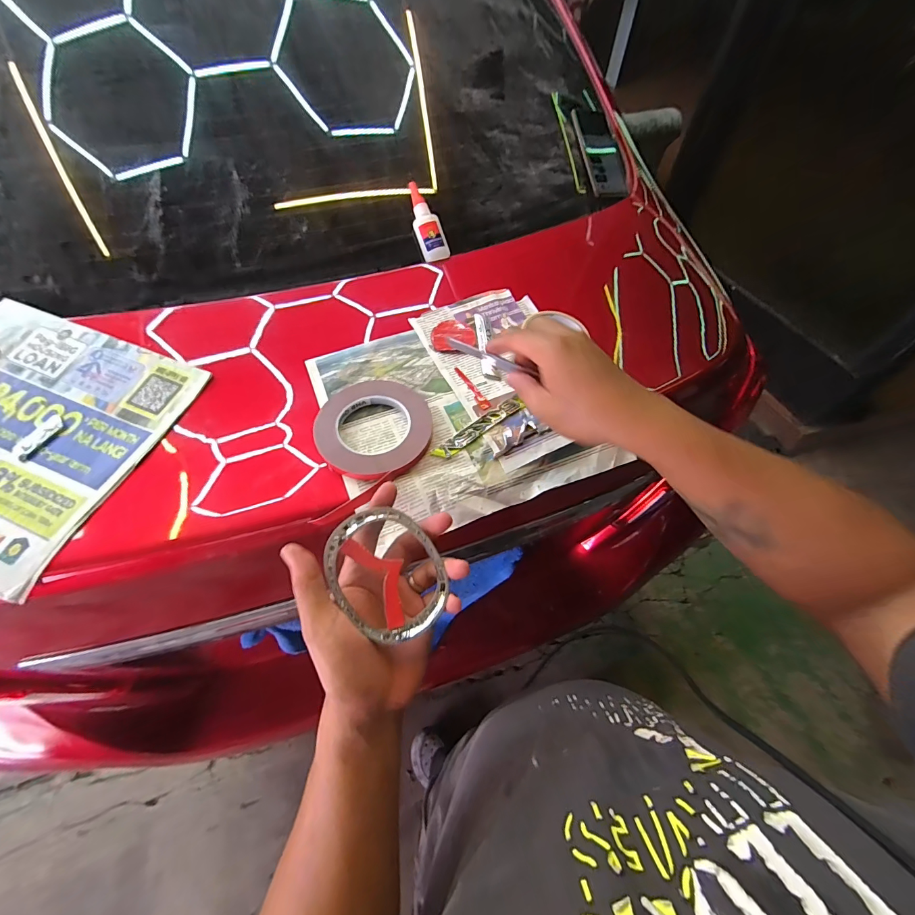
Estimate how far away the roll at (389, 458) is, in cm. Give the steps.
Endpoints: (312, 430), (432, 430)
True size: about 13.0 cm
Apparent size = 432 - 312 = 120 px
Focal length: about 400 px
Distance from the camera = focal length * true size / apparent size = 400 * 13.0 / 120 = 43.3 cm
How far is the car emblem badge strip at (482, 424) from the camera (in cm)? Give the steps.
Endpoints: (437, 456), (519, 401)
True size: about 11.0 cm
Apparent size = sqrt((519 - 437)^2 + (456 - 401)^2) = 99 px
Distance from the camera = focal length * true size / apparent size = 400 * 11.0 / 99 = 44.4 cm
